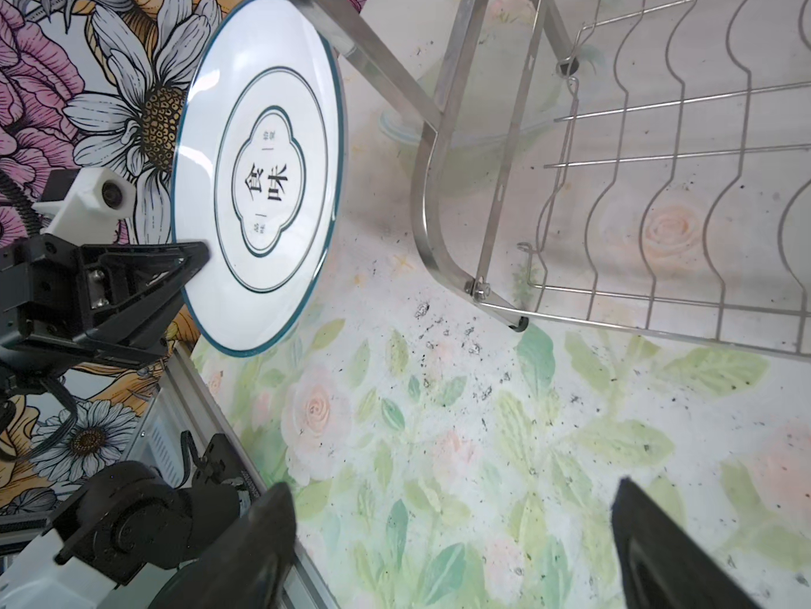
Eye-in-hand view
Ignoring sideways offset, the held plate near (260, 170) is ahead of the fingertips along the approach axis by 18.5 cm.
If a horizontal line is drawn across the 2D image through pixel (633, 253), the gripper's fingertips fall below it.
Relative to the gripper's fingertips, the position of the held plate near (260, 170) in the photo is higher.
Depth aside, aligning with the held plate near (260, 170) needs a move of 12.4 cm left and 3.2 cm up.
